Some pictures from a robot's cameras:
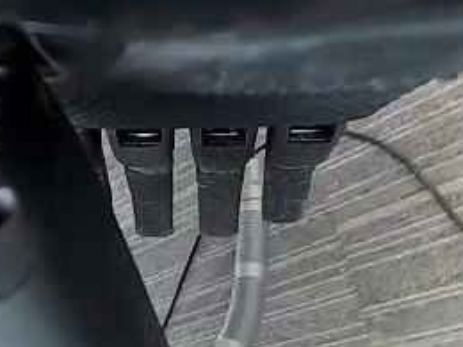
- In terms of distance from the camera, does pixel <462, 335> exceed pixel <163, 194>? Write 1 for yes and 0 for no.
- 1
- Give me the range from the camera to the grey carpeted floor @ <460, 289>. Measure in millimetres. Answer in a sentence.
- The grey carpeted floor @ <460, 289> has a depth from the camera of 613 mm.
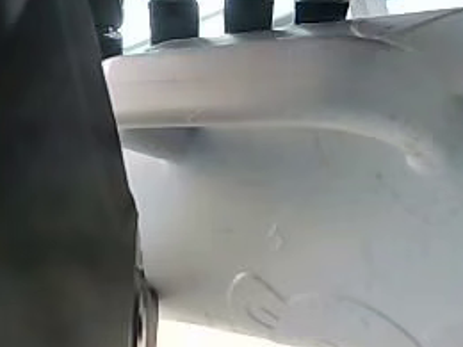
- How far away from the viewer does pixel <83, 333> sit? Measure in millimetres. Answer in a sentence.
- Pixel <83, 333> is at a depth of 69 mm.
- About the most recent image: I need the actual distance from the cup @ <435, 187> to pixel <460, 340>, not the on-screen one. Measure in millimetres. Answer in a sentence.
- The straight-line distance between the cup @ <435, 187> and pixel <460, 340> is 24 mm.
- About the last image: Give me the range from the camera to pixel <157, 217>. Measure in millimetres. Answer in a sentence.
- As far as I can tell, pixel <157, 217> is 105 mm from the camera.
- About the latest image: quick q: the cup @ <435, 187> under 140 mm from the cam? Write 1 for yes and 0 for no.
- 1
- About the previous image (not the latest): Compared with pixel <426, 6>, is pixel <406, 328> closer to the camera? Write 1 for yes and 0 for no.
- 0
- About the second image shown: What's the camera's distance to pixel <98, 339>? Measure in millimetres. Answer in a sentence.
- The distance between the camera and pixel <98, 339> comes out to 72 mm.
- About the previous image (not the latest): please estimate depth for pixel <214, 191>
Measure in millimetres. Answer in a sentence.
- The depth of pixel <214, 191> is 156 mm.
